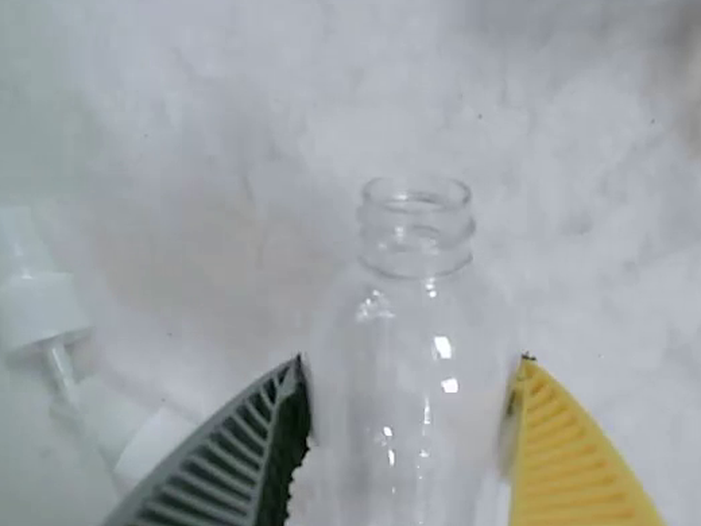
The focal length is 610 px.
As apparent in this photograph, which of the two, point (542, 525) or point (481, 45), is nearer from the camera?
point (542, 525)

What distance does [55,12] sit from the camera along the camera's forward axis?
17.7 centimetres

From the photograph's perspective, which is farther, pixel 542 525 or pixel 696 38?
pixel 696 38

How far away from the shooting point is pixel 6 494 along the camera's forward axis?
7.82 inches

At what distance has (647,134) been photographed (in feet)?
0.52

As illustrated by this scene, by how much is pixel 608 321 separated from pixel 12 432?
184 mm

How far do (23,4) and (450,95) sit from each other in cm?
12.3

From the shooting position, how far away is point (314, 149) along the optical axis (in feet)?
0.56

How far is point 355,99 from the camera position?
16.9 centimetres

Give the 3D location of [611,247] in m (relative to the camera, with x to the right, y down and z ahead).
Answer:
(0.071, -0.004, 0.163)

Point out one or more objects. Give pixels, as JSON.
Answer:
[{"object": "open bottle", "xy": [410, 286]}]

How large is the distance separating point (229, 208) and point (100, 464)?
92 millimetres

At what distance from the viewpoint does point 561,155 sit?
0.16 meters

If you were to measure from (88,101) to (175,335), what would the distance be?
0.07 m

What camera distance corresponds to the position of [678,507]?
0.17 metres

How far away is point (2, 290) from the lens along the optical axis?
0.19 m

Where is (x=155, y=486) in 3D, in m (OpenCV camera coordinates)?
(-0.029, 0.034, 0.093)
